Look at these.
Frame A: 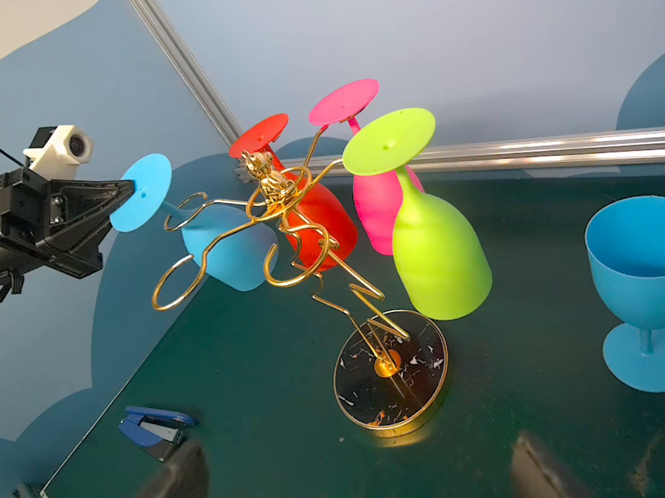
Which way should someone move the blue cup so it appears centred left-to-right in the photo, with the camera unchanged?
left

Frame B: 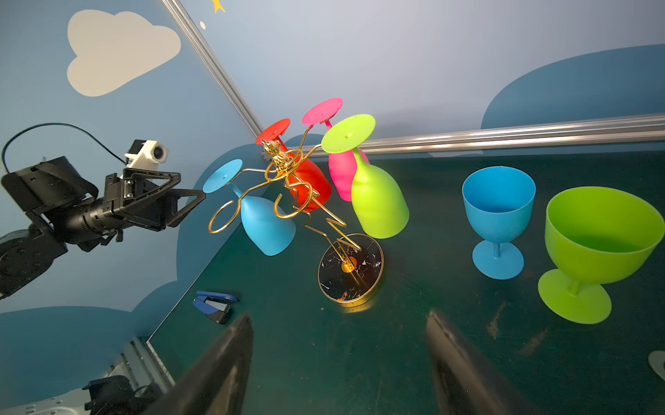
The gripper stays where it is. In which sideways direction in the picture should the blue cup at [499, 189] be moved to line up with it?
left

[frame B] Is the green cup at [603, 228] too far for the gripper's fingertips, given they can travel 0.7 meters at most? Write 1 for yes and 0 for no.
0

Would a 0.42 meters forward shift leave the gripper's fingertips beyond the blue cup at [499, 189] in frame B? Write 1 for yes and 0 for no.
1

